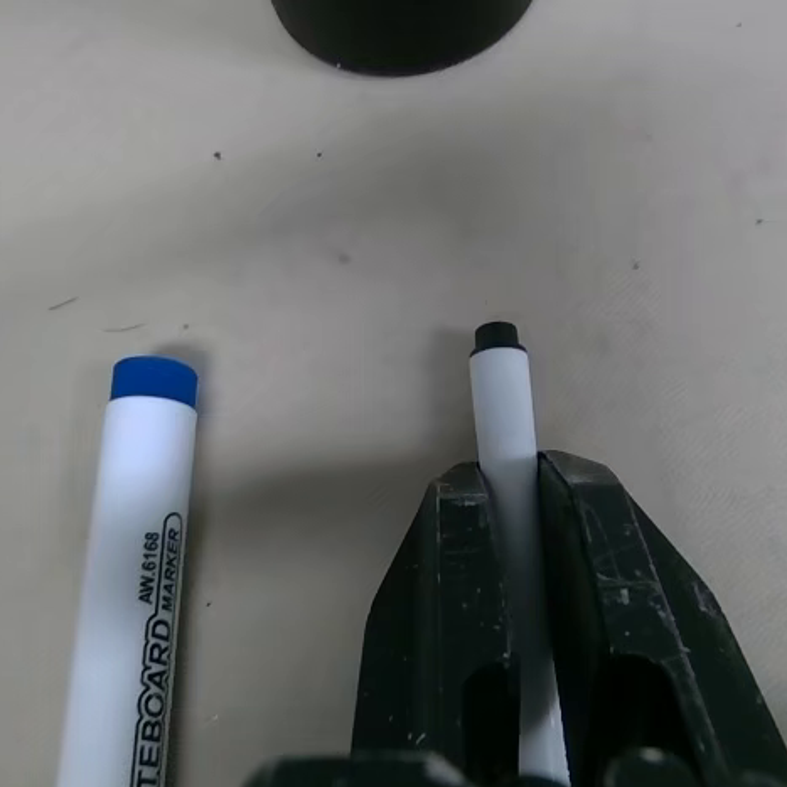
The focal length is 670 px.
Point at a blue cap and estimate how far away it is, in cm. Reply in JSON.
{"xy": [154, 380], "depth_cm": 10.8}
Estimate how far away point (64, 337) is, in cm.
12.3
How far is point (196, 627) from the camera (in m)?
0.10
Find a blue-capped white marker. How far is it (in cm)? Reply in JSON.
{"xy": [133, 556], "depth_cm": 10.0}
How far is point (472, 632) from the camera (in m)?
0.06
